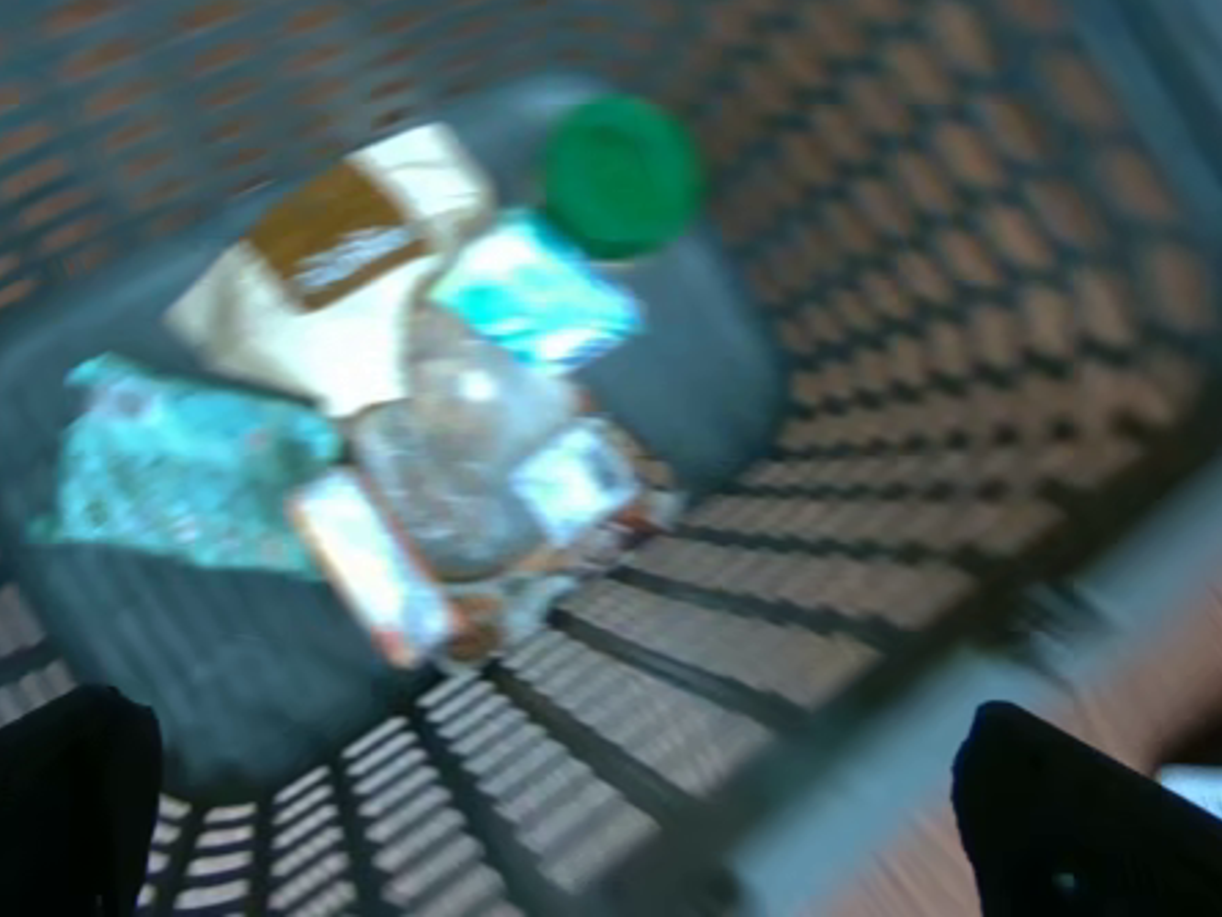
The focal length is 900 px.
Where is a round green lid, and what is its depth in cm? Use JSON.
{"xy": [616, 160], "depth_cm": 37.7}
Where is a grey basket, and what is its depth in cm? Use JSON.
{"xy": [1006, 372], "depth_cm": 33.1}
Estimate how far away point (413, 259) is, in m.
0.39
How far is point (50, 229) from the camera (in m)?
0.34
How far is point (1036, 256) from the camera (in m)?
0.32
